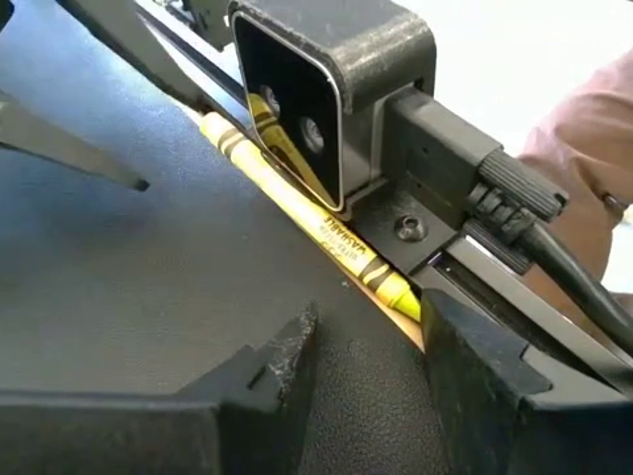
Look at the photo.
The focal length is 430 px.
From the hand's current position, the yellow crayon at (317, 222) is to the left.
